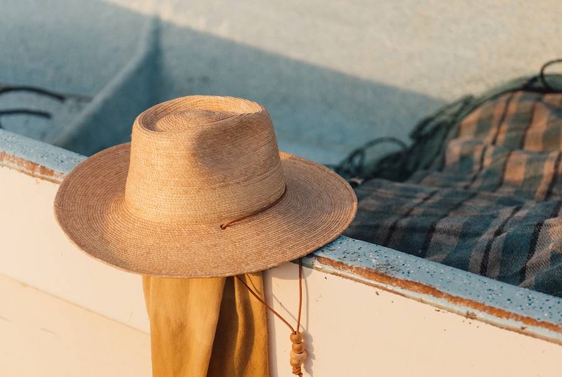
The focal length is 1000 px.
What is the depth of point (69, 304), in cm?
141.2
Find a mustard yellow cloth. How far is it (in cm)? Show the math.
Position in the image: (206, 326)
Endpoints: (148, 314), (266, 340)
Span in the image = √((266 − 148)² + (340 − 314)²) = 121 px
Actual span ≈ 14.8 cm
Distance from the camera = focal length × actual span / span in the image = 1000 × 14.8 / 121 = 122.3 cm
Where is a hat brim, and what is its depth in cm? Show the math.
Position in the image: (200, 243)
Endpoints: (57, 220), (348, 223)
Span in the image = √((348 − 57)² + (223 − 220)²) = 291 px
Actual span ≈ 34.9 cm
Distance from the camera = focal length × actual span / span in the image = 1000 × 34.9 / 291 = 119.9 cm
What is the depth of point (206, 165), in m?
1.181
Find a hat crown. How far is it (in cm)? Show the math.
Position in the image: (202, 161)
Endpoints: (128, 172), (278, 149)
Span in the image = √((278 − 128)² + (172 − 149)²) = 152 px
Actual span ≈ 18.0 cm
Distance from the camera = focal length × actual span / span in the image = 1000 × 18.0 / 152 = 118.4 cm
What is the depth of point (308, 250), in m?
1.154
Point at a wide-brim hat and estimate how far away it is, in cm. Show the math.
Position in the image: (202, 196)
Endpoints: (54, 198), (353, 193)
Span in the image = √((353 − 54)² + (198 − 193)²) = 299 px
Actual span ≈ 35.7 cm
Distance from the camera = focal length × actual span / span in the image = 1000 × 35.7 / 299 = 119.4 cm
